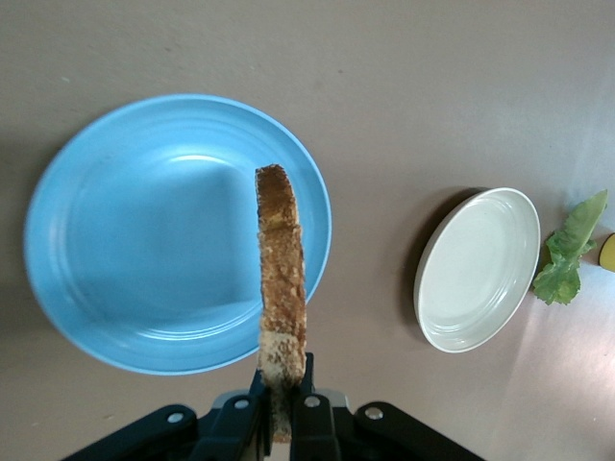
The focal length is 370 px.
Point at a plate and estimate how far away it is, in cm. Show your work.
Position in the image: (145, 241)
Endpoints: (65, 336), (286, 130)
Span in pixels = sqrt((286 - 65)^2 + (336 - 130)^2) = 302 px
Real span ≈ 19.4 cm
Distance from the camera = focal length * real span / span in pixels = 370 * 19.4 / 302 = 23.8 cm
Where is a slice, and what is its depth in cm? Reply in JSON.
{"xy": [282, 279], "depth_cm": 12.7}
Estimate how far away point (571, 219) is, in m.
0.510
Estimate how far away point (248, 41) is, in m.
0.256
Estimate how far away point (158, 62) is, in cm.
23.4
